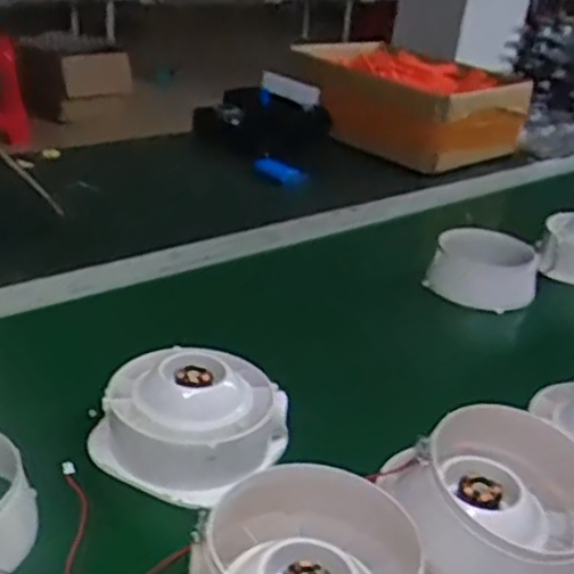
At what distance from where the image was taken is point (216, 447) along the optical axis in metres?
0.552

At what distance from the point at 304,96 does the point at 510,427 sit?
3.030ft

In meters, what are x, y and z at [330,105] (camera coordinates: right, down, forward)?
(0.079, -0.328, 1.444)

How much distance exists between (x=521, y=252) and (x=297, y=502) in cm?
55.0

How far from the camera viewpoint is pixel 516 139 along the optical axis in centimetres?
136.4

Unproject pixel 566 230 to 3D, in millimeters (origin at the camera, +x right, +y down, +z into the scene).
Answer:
(350, -70, 997)

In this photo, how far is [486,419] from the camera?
21.52 inches

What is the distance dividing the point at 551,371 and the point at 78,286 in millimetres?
580

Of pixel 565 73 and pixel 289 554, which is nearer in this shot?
pixel 289 554

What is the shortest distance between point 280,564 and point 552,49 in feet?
5.052

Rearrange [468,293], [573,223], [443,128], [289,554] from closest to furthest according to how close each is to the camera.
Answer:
1. [289,554]
2. [468,293]
3. [573,223]
4. [443,128]

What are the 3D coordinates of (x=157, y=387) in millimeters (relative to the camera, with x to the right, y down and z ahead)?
(-99, 77, 595)

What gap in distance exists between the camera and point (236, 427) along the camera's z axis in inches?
22.98

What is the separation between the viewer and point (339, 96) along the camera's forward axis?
140.7 centimetres

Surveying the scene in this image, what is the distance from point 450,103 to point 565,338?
0.414m

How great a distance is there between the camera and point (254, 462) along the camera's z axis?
1.998ft

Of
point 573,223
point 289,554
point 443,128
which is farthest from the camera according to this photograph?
point 443,128

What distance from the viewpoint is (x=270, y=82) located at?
4.592ft

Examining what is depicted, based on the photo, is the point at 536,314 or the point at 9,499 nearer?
the point at 9,499

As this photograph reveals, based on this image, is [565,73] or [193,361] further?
[565,73]

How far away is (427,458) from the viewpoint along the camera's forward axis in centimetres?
46.6

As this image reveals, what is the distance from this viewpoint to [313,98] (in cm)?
134.9

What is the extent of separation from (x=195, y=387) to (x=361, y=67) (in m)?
0.913
